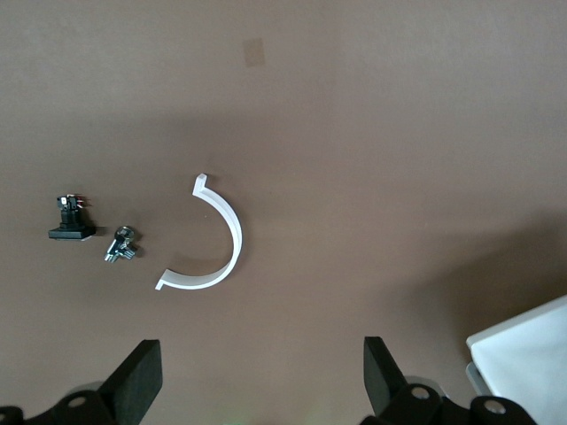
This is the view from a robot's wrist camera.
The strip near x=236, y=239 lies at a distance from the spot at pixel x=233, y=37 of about 25.4 centimeters.
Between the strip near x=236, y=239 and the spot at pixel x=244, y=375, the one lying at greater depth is the spot at pixel x=244, y=375.
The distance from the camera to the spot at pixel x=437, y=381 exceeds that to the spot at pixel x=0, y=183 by 7.6 centimeters.
